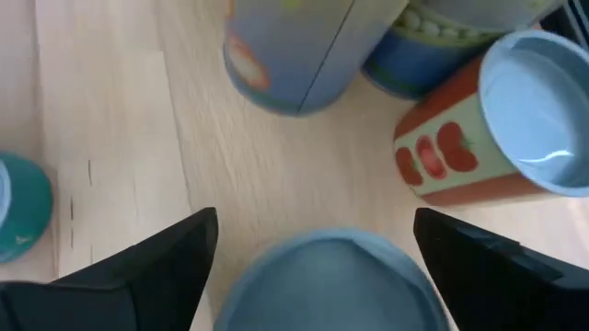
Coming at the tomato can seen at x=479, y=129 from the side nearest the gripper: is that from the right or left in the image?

Left

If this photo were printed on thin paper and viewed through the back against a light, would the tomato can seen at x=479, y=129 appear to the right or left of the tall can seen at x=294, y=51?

Left

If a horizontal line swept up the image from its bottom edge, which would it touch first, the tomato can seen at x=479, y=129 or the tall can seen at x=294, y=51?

The tomato can

